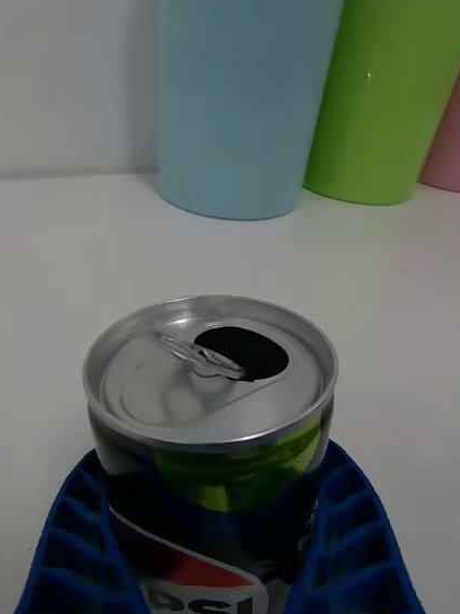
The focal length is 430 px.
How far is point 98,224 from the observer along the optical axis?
37.2cm

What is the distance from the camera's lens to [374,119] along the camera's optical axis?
424 mm

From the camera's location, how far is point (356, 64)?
0.404 metres

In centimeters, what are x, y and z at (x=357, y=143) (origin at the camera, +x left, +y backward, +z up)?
(-13.0, -43.9, 16.6)

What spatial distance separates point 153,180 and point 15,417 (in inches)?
13.39

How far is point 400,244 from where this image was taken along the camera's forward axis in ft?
1.283

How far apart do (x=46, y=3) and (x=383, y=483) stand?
1.487ft

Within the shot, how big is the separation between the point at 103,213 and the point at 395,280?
25.8 centimetres

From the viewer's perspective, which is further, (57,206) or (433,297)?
(57,206)

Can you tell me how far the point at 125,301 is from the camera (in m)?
0.277

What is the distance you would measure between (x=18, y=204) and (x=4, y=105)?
0.098 m

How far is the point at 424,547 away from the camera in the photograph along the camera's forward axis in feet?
0.523

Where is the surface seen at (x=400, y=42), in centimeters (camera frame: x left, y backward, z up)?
(-15.2, -38.4, 23.7)

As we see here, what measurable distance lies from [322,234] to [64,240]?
8.85 inches

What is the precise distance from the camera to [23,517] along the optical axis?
0.511 ft

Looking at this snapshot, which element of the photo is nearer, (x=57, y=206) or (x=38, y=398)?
(x=38, y=398)

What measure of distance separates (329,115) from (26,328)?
0.358m

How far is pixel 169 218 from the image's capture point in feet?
1.299

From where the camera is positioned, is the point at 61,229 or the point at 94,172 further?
the point at 94,172

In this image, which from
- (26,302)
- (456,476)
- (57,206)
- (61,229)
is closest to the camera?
(456,476)

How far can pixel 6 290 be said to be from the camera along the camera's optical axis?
276mm

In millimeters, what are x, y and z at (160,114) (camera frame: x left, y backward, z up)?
(64, -395, 178)

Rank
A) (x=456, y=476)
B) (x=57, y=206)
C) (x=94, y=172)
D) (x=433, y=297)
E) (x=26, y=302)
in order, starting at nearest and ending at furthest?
(x=456, y=476) → (x=26, y=302) → (x=433, y=297) → (x=57, y=206) → (x=94, y=172)
